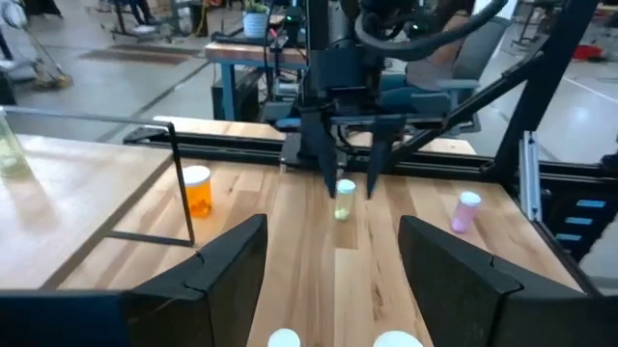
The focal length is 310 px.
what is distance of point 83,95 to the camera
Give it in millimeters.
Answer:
3007 mm
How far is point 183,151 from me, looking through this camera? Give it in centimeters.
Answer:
60.4 cm
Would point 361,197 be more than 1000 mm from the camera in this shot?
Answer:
Nope
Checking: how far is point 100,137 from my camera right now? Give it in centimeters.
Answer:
230.4 cm
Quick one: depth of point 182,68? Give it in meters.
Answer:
3.888 m
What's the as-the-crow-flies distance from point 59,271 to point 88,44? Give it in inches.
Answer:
217.5 in
